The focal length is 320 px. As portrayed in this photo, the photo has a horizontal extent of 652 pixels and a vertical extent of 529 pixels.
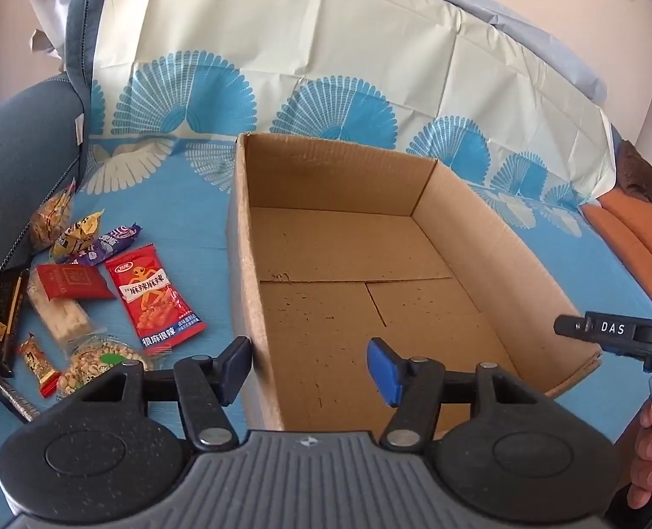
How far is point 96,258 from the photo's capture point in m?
0.293

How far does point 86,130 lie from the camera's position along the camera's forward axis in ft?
1.338

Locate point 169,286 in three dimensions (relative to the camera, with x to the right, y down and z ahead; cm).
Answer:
(-16.1, 2.2, 30.1)

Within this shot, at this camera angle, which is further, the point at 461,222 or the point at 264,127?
the point at 264,127

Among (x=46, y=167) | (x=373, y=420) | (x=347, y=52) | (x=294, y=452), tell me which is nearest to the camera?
(x=294, y=452)

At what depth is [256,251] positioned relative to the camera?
13.68 inches

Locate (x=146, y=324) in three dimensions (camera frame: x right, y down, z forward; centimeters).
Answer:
(-16.9, 5.7, 26.3)

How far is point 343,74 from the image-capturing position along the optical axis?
535 millimetres

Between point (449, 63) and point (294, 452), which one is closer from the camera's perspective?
point (294, 452)

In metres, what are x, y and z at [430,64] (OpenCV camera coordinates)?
(0.233, -0.435, 0.567)

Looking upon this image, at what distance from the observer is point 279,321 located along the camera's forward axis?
0.950 feet

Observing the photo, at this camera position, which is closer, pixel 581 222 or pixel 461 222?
pixel 461 222

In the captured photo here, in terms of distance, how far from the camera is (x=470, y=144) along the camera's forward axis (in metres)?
0.700

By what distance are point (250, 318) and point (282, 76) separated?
512mm

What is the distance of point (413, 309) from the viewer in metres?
0.341

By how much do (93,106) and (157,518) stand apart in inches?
24.72

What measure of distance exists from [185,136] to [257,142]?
234 mm

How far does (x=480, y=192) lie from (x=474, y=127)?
166mm

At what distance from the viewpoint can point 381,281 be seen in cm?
36.3

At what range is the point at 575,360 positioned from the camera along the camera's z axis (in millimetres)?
225

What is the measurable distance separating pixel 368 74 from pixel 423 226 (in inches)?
13.17

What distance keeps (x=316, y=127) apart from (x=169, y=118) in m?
0.276

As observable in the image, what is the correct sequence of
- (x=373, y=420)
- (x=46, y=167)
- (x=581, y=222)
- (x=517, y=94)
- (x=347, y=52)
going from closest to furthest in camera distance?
1. (x=373, y=420)
2. (x=46, y=167)
3. (x=347, y=52)
4. (x=517, y=94)
5. (x=581, y=222)
